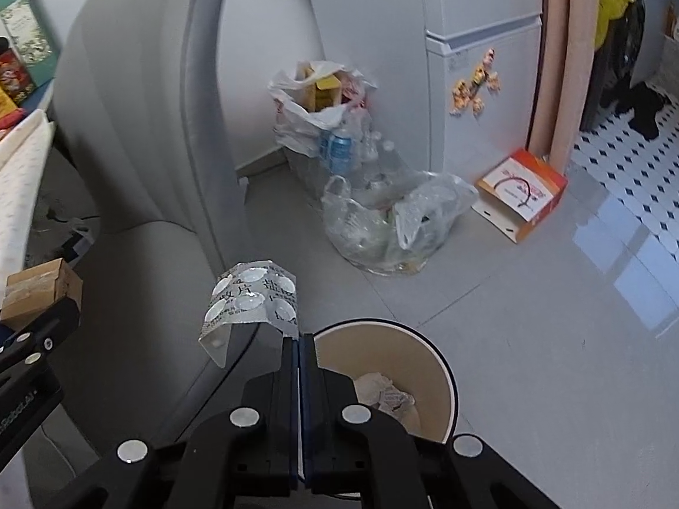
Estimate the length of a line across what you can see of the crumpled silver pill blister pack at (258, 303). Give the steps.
True size ~ 4.0 cm
Edge pixels: (201, 327), (296, 289)
Apparent size = sqrt((296 - 201)**2 + (327 - 289)**2) = 102 px
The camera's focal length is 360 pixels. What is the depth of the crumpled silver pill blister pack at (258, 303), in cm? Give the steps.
Depth = focal length * true size / apparent size = 360 * 4.0 / 102 = 14.1 cm
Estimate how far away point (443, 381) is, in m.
0.418
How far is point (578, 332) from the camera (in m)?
0.729
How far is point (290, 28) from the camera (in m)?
0.985
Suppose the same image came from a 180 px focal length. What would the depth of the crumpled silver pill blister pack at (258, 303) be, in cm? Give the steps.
Depth = focal length * true size / apparent size = 180 * 4.0 / 102 = 7.1 cm
